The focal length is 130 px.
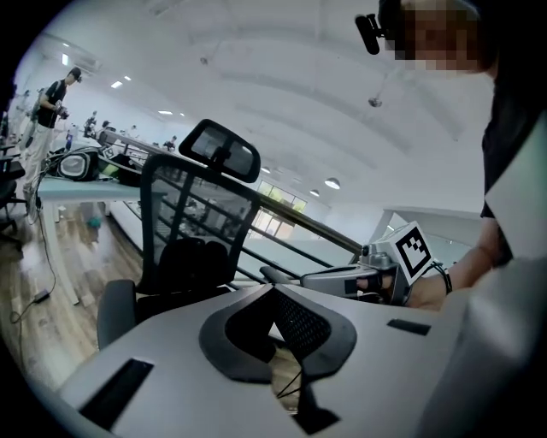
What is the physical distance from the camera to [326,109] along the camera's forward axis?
7.936 ft

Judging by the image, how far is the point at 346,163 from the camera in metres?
3.852

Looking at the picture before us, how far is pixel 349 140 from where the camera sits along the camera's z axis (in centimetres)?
293.9

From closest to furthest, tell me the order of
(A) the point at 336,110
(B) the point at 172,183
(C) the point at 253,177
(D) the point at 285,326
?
1. (D) the point at 285,326
2. (B) the point at 172,183
3. (C) the point at 253,177
4. (A) the point at 336,110

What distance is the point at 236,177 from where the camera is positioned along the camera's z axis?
551mm

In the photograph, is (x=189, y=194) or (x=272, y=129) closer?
(x=189, y=194)

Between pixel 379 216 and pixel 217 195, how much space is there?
3.871m

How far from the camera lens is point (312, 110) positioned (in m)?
2.624

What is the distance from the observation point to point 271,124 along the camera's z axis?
12.228 feet

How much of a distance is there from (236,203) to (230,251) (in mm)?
247

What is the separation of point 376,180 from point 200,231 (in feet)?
15.130

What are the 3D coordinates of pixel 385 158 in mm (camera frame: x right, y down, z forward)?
(3164, -1741, 2701)

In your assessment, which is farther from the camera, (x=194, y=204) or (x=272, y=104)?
(x=272, y=104)

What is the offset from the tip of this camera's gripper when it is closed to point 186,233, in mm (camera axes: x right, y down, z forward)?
(-347, -5, 345)

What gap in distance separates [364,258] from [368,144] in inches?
159.93

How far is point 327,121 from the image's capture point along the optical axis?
9.003ft

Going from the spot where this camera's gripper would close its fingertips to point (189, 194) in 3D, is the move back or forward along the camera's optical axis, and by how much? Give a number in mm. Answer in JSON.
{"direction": "forward", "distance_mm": 317}

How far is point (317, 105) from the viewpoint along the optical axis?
240.7 centimetres

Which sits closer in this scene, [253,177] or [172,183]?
[172,183]

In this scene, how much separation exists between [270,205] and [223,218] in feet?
1.157

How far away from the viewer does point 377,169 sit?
3253 millimetres

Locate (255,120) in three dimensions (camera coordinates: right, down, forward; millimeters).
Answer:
(-557, -3415, 3697)

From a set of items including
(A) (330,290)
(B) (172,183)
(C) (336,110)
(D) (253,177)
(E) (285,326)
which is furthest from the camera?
(C) (336,110)

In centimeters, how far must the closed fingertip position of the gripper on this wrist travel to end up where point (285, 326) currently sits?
3.9

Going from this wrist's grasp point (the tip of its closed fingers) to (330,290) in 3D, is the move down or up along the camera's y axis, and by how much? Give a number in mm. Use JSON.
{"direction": "down", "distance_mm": 40}

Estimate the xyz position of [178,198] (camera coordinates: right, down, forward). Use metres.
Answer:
(-0.339, -0.080, 0.401)

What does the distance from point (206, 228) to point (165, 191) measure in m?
0.220
